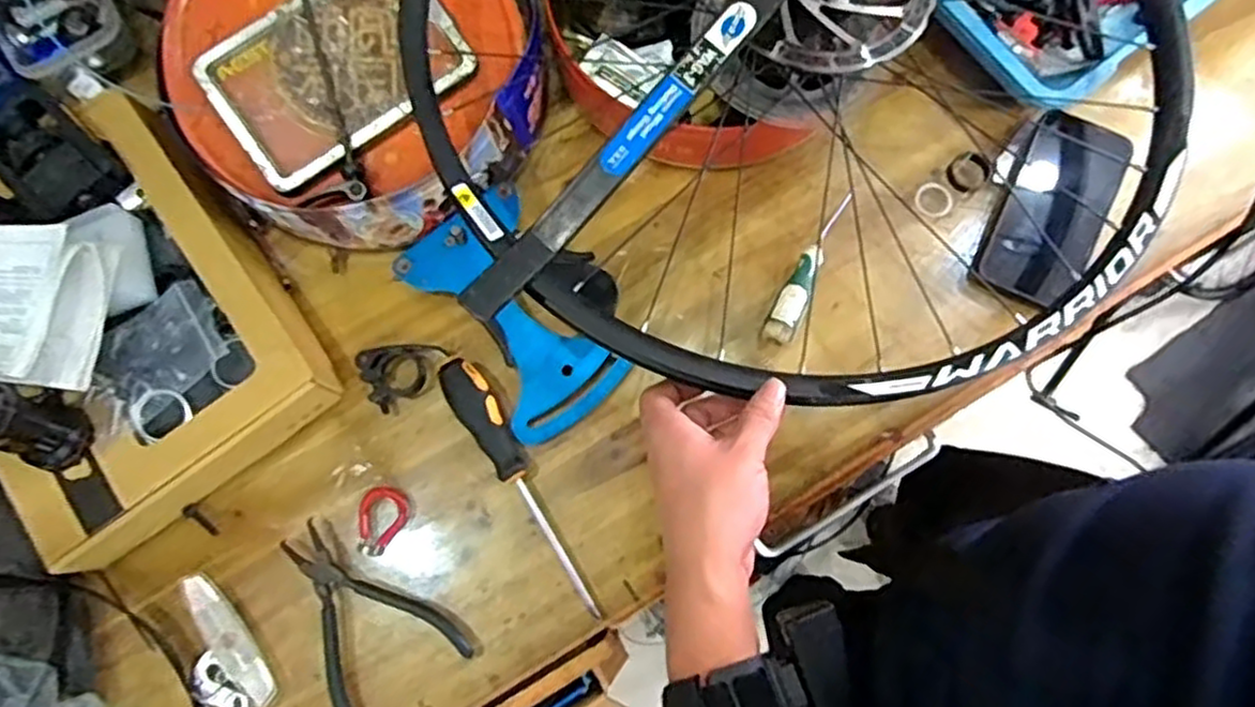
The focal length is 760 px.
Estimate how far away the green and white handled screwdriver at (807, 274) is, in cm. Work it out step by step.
Edge pixels: (850, 190), (777, 343)
True size across the line of sight ≈ 13.8 cm
Apparent size = √((850 - 777)² + (343 - 190)²) = 170 px
Depth = focal length · true size / apparent size = 760 · 13.8 / 170 = 61.7 cm
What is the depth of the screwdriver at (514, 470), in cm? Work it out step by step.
Edge pixels: (444, 360), (602, 614)
True size across the line of sight ≈ 22.7 cm
Apparent size = √((602 - 444)² + (614 - 360)²) = 299 px
Depth = focal length · true size / apparent size = 760 · 22.7 / 299 = 57.7 cm
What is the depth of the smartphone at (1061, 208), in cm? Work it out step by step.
Edge pixels: (1079, 117), (1007, 295)
True size across the line of sight ≈ 15.9 cm
Apparent size = √((1079 - 1007)² + (295 - 117)²) = 192 px
Depth = focal length · true size / apparent size = 760 · 15.9 / 192 = 62.9 cm
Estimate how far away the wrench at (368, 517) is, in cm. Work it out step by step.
Edge pixels: (380, 485), (380, 555)
True size across the line of sight ≈ 5.4 cm
Apparent size = 555 - 485 = 70 px
Depth = focal length · true size / apparent size = 760 · 5.4 / 70 = 58.6 cm
